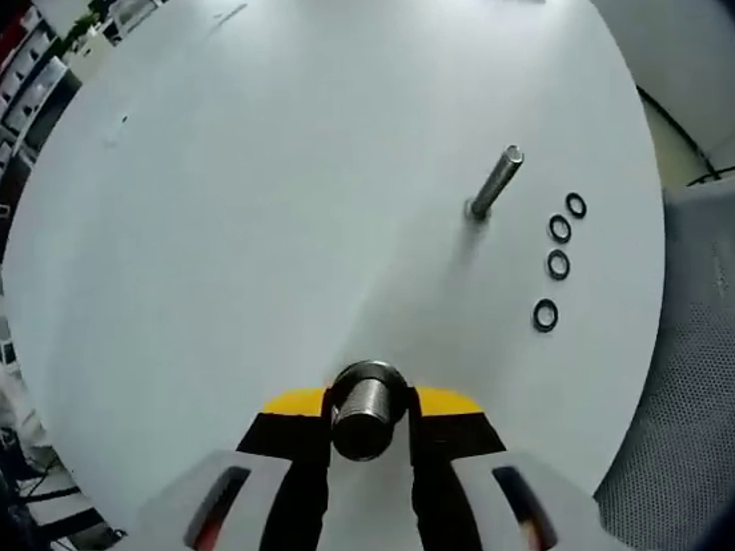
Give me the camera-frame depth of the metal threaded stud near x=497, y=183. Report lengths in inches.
5 inches

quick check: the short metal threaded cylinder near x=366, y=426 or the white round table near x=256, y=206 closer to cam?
the short metal threaded cylinder

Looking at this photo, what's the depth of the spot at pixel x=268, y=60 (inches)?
8 inches

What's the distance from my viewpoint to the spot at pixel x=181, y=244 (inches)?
7 inches

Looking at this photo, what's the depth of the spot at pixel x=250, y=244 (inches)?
6 inches

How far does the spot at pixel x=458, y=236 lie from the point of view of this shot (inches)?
6 inches

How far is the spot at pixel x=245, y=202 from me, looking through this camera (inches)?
7 inches

